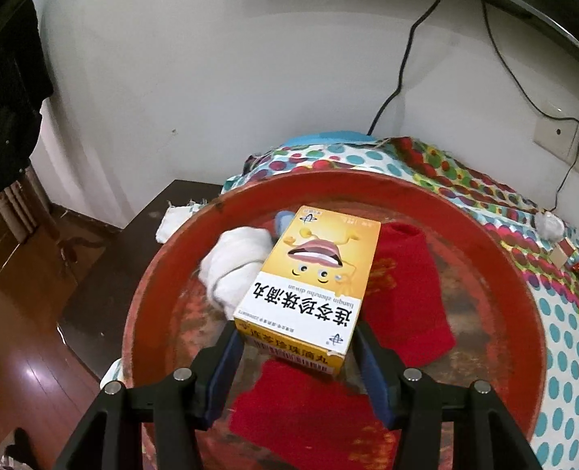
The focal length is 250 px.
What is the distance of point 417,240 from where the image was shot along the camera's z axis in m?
0.151

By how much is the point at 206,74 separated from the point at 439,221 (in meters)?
0.476

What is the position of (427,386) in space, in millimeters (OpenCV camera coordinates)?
(45, 49, 61)

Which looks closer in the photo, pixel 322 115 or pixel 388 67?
pixel 388 67

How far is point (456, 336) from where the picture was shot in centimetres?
15.6

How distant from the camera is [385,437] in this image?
8.8cm

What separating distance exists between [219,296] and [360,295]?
0.288ft

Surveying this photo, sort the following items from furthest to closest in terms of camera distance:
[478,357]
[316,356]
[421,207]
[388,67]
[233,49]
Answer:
[233,49] → [388,67] → [421,207] → [478,357] → [316,356]

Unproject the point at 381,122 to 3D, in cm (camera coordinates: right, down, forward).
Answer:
(14.7, -18.8, 35.9)

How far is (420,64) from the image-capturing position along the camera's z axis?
0.878 feet

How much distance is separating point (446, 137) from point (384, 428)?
40.7 cm

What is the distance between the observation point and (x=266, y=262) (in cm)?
12.2

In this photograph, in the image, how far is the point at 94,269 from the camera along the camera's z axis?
1.335ft

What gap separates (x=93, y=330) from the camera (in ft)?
1.011

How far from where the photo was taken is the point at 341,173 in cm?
25.6

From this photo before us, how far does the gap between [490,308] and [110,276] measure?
58.9cm

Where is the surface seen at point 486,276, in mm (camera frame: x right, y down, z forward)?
(197, 37, 189)

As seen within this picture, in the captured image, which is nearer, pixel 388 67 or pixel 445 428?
pixel 445 428

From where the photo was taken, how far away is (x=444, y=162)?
1.080ft

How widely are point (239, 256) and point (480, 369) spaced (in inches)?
8.20

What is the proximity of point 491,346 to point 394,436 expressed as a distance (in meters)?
0.130

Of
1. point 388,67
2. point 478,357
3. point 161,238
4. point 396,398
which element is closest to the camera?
point 396,398

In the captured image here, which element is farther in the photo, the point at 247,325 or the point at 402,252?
the point at 402,252
